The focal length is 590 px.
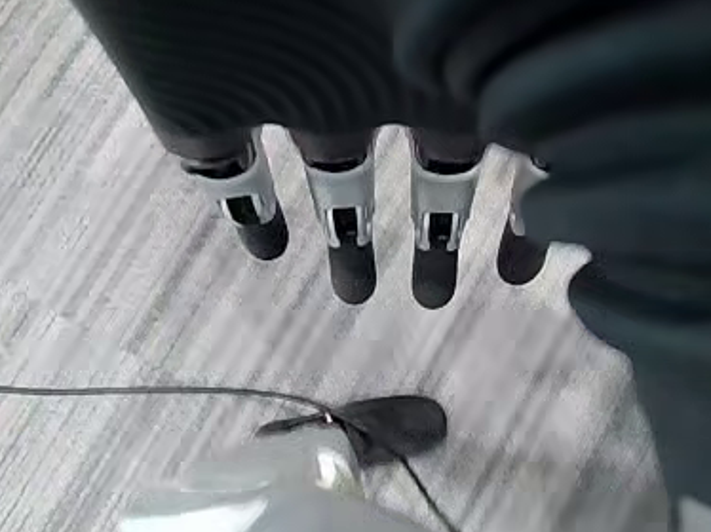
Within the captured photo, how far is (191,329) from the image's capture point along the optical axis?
575 mm

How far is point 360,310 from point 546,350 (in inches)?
7.04

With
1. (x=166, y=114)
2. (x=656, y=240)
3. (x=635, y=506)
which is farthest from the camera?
(x=635, y=506)

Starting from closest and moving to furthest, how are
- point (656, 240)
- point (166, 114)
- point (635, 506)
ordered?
point (656, 240) < point (166, 114) < point (635, 506)

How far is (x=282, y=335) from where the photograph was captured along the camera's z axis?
56.4 cm

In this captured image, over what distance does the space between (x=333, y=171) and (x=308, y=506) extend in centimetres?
10.1

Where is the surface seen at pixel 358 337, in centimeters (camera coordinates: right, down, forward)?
(0.2, 6.7, 55.6)

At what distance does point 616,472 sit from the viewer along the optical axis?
1.661 feet

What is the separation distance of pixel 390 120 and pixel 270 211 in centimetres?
8.0

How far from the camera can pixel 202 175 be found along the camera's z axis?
0.15 metres

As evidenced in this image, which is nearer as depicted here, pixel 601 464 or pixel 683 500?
pixel 683 500

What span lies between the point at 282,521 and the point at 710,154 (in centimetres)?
15.5

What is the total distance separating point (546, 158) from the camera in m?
0.07

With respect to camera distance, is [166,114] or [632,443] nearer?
[166,114]

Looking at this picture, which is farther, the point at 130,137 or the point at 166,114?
the point at 130,137

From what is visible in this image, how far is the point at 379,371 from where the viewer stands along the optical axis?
0.55m

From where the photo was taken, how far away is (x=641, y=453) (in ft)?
1.67

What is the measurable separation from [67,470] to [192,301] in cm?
19.9

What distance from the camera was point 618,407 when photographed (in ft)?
1.71

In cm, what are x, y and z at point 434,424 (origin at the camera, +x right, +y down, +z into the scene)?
(7.2, 14.5, 52.6)

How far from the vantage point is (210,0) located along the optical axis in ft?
0.26

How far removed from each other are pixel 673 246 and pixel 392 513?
139 mm

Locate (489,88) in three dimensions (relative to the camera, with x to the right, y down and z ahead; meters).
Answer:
(0.015, -0.020, 0.071)
